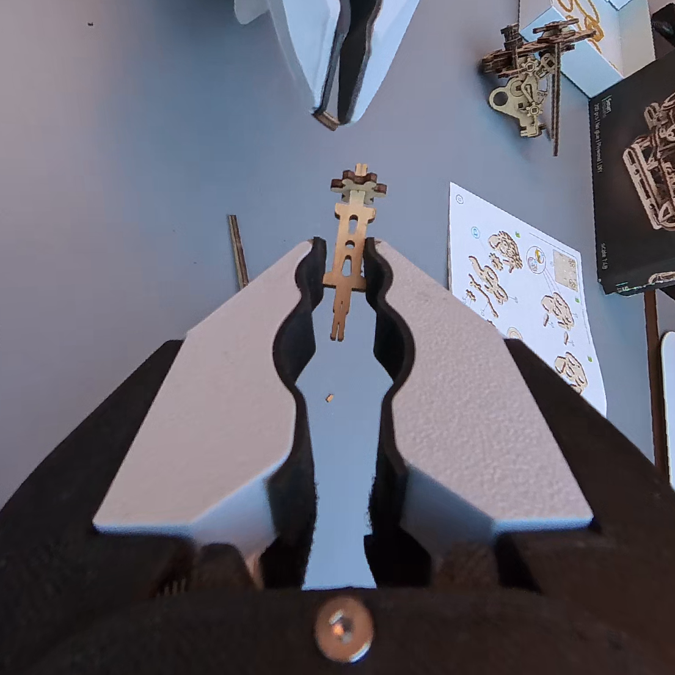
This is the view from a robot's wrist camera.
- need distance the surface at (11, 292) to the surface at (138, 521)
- 13.5 cm
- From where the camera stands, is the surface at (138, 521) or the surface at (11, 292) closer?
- the surface at (138, 521)
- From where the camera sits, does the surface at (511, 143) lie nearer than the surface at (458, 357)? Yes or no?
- no
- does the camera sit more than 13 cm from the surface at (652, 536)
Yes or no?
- no
